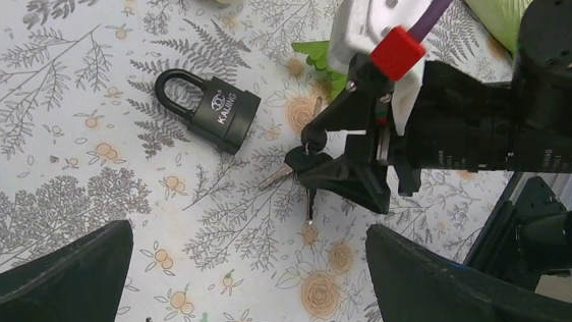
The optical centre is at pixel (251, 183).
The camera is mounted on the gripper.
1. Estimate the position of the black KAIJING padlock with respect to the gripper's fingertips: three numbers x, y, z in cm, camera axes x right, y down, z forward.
-3.3, -7.8, 18.5
